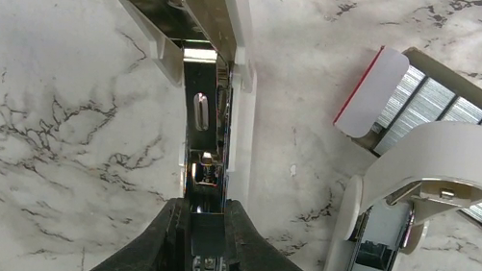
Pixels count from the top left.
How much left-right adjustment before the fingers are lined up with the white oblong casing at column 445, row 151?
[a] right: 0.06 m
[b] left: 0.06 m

[a] right: 0.06 m

